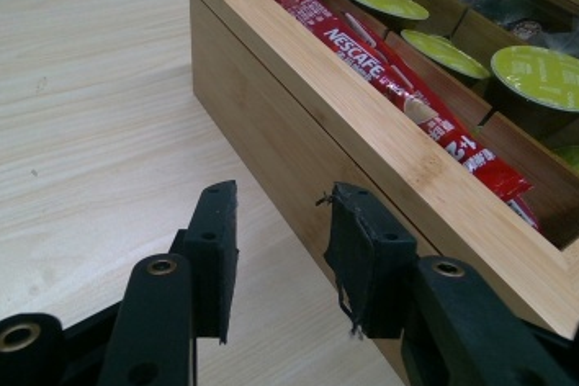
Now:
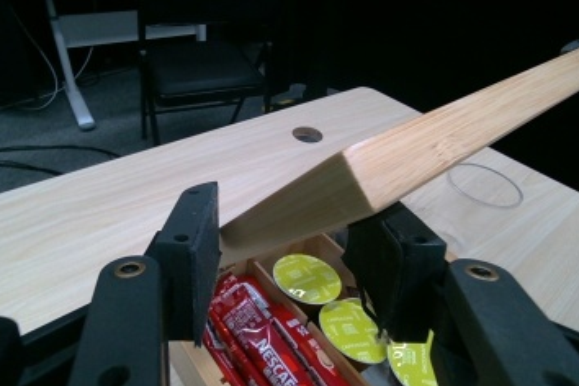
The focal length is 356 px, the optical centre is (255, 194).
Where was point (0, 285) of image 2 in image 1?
[12, 27]
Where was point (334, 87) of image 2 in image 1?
out of view
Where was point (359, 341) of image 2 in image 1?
[452, 58]
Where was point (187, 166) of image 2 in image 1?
out of view
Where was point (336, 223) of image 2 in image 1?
on the gripper
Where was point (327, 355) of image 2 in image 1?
[412, 64]
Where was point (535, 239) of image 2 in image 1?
out of view
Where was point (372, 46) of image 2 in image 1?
out of view
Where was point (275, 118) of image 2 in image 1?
out of view
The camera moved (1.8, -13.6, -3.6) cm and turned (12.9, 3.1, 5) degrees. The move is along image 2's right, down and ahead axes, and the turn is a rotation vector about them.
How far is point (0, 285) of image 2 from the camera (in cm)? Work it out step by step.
Match in image 1: (12, 27)
Lens distortion: small
Corrected for the turn = (12, 27) rotated by (-12.9, -3.1, -5) degrees = (-9, 134)
Parallax in y = 134 − 285 = -151 px
Pixels from centre = 134 − 194 = -60 px
Depth = (focal length × move down − pixels from centre × move ahead) ÷ parallax = (356 × (-13.6) − (-60) × (-3.6)) ÷ (-151) = (-4841.6 − 216) ÷ (-151) = -5057.6 ÷ (-151) = 33.5 cm
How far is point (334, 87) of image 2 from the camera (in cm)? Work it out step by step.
Match in image 1: out of view, so can't triangulate
Depth by eye ≈ 197.0 cm
